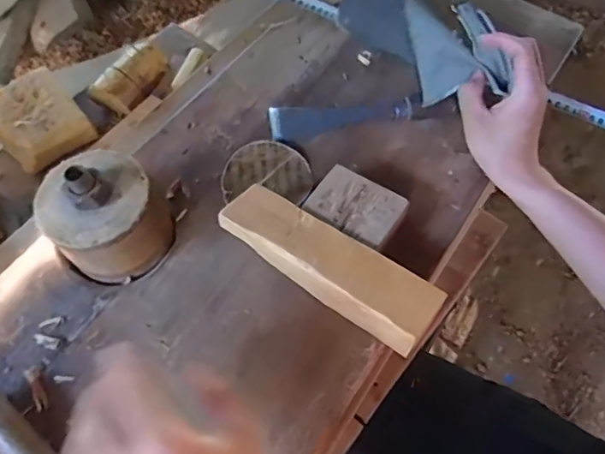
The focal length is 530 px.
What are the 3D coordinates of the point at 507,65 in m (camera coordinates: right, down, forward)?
(0.202, -0.158, 0.509)

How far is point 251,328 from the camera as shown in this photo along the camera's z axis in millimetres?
488

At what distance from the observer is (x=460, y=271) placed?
2.007 ft

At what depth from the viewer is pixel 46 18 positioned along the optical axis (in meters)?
1.558

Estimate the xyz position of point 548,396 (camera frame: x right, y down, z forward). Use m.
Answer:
(0.550, 0.377, 1.151)

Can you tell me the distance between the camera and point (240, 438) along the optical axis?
1.189 feet

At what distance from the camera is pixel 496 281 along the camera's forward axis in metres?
1.293

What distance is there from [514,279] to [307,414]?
0.989 m

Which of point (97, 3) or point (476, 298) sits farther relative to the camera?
point (97, 3)

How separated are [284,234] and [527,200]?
244 mm

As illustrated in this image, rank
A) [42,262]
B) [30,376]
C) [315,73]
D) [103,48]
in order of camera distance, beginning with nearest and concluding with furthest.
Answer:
[30,376] < [42,262] < [315,73] < [103,48]

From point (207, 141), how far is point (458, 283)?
1.065 ft

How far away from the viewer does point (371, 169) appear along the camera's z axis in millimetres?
564

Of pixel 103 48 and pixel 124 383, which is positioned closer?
pixel 124 383

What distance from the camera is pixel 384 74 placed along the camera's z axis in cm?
61.3

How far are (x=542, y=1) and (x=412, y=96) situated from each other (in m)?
1.431

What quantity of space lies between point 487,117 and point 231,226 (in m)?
0.265

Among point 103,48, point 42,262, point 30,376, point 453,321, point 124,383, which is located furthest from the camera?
point 103,48

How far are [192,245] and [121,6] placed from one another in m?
1.624

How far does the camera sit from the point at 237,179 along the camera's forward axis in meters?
0.559

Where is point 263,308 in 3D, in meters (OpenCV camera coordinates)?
(-0.035, 0.075, 0.492)

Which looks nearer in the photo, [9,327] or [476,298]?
[9,327]

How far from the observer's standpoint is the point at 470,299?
1.280 m
